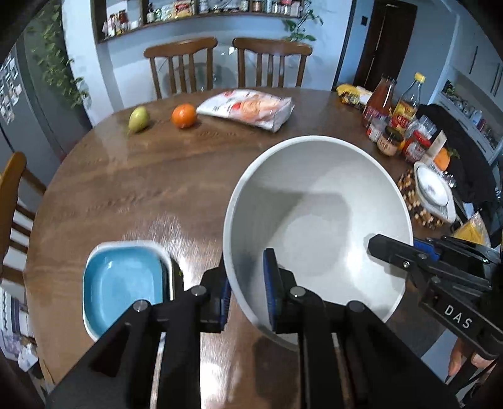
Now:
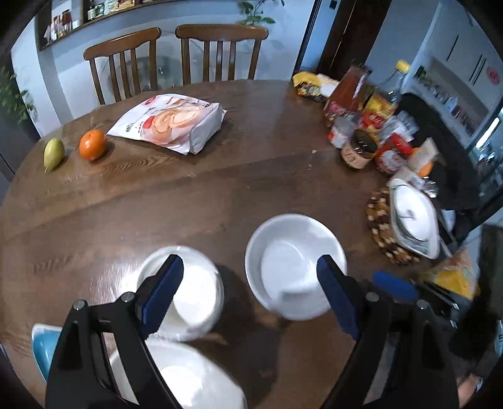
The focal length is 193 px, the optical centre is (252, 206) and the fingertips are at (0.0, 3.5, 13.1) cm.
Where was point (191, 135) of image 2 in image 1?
[275, 116]
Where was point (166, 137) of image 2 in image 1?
[253, 115]
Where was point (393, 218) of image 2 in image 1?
[417, 188]
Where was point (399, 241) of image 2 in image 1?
[422, 204]
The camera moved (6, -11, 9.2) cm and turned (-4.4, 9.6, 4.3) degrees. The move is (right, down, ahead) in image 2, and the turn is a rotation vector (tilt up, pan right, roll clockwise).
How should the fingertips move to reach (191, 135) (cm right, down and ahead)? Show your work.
Match in image 1: (275, 116)
Lens distortion: too large to triangulate
Depth by eye ~ 26.5 cm
Right of the camera ~ -9.1 cm
Down from the camera ~ -10.6 cm
Offset = (right, down, depth) - fingertips = (-9.1, -10.6, 26.5) - (0.0, 3.5, 13.1) = (-9.1, -14.1, 13.4) cm
Between the fingers? no
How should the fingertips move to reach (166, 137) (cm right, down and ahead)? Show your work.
Match in image 1: (253, 115)
Lens distortion: too large to triangulate
Depth by eye ~ 26.9 cm
Right of the camera ~ -13.7 cm
Down from the camera ~ -10.9 cm
Offset = (right, down, depth) - fingertips = (-13.7, -10.9, 26.9) - (0.0, 3.5, 13.1) = (-13.7, -14.4, 13.8) cm
Between the fingers? no
